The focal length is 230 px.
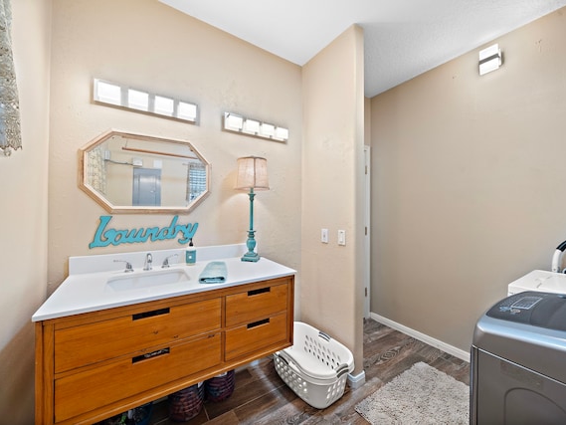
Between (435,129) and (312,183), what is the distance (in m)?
1.31

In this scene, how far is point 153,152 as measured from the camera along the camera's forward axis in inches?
58.1

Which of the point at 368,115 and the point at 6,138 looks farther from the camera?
the point at 368,115

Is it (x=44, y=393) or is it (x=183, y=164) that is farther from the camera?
(x=183, y=164)

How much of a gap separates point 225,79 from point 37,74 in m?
1.12

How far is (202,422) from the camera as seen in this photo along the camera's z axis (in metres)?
1.36

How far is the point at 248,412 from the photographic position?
1.45m

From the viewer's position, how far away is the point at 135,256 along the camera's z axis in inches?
54.8

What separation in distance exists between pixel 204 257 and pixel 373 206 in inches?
81.9

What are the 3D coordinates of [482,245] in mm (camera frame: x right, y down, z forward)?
(1651, 272, 2014)

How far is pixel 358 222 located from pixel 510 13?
1.77m

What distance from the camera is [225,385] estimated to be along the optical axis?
1525 mm

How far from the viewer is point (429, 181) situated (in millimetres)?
2343

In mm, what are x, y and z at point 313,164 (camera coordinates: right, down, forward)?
(269, -434, 2097)

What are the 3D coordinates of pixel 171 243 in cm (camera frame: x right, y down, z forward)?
(-78, 21, 154)

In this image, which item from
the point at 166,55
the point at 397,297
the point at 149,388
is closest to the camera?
the point at 149,388

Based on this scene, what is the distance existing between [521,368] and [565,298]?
0.54m

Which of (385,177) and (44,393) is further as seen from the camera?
(385,177)

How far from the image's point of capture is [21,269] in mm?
919

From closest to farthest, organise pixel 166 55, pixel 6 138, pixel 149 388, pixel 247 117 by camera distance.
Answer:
pixel 6 138, pixel 149 388, pixel 166 55, pixel 247 117

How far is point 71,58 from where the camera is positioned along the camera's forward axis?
4.08ft

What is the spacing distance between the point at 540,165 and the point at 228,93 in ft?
7.70

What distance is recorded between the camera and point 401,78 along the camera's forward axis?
245 centimetres
